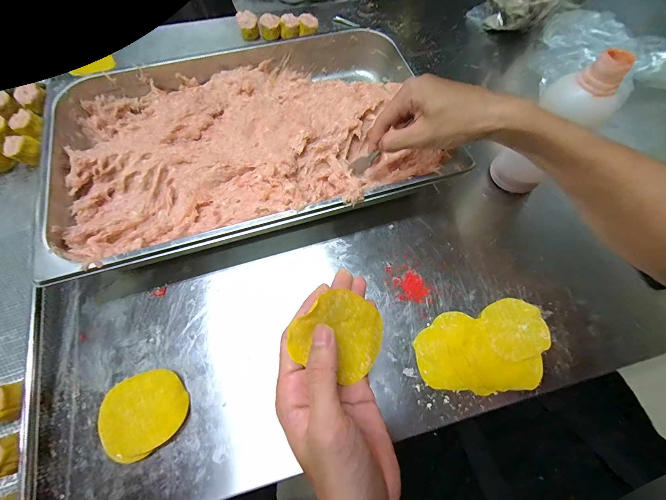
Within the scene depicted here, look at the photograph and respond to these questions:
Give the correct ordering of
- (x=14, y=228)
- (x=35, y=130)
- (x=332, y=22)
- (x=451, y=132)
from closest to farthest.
(x=451, y=132)
(x=14, y=228)
(x=35, y=130)
(x=332, y=22)

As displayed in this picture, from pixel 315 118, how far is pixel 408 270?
0.858 ft

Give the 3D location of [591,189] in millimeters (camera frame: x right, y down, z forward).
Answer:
(242, -56, 269)

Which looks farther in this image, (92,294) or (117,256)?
(92,294)

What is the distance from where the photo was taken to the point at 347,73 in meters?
0.528

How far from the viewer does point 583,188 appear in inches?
10.74

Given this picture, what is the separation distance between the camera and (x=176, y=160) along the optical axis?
14.90 inches

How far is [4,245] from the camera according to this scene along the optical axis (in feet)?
1.247

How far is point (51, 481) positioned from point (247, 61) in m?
0.597

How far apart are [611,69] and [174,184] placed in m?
0.496

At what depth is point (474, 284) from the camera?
1.218 feet

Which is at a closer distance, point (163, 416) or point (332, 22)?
point (163, 416)

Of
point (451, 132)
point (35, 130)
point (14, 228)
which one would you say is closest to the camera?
point (451, 132)

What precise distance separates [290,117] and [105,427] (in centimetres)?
43.6

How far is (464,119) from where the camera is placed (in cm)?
28.0

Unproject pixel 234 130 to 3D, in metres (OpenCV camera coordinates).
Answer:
(-0.143, -0.174, 0.418)

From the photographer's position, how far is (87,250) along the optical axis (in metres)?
0.326

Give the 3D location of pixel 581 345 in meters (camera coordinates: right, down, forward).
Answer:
(0.298, 0.115, 0.344)

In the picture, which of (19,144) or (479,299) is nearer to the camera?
(479,299)

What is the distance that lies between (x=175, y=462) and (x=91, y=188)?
1.184 feet

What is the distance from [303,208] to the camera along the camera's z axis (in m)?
0.336

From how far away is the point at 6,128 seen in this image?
43.0 centimetres

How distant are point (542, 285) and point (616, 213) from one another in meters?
0.133
